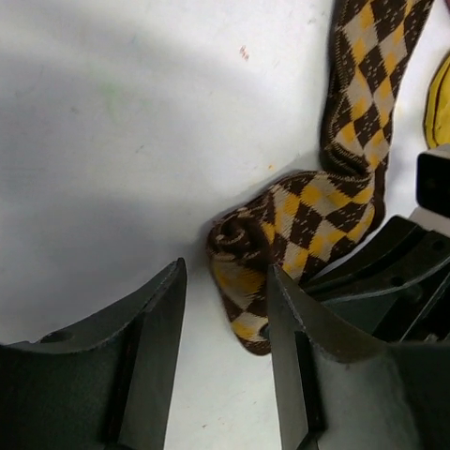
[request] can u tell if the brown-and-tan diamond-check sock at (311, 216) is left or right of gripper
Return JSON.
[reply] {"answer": "right"}
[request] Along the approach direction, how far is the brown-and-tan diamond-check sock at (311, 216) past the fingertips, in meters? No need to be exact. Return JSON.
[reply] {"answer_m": 0.06}
